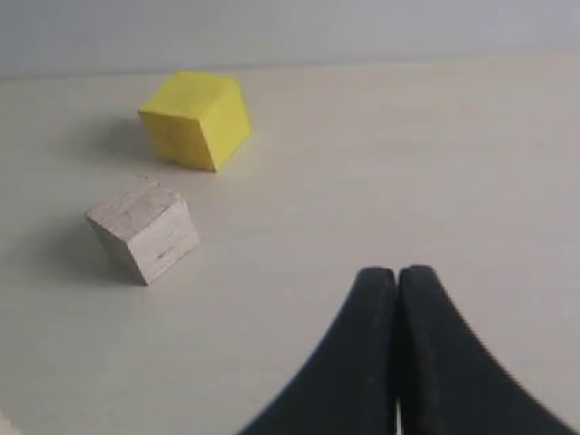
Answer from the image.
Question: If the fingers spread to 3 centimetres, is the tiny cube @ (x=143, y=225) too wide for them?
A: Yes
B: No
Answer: A

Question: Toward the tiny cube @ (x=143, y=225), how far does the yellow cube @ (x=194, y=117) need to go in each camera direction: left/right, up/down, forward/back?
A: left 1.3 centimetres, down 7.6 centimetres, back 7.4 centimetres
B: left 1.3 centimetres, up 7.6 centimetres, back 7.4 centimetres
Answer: A

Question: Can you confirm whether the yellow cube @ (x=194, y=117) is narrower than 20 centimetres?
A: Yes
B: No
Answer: A

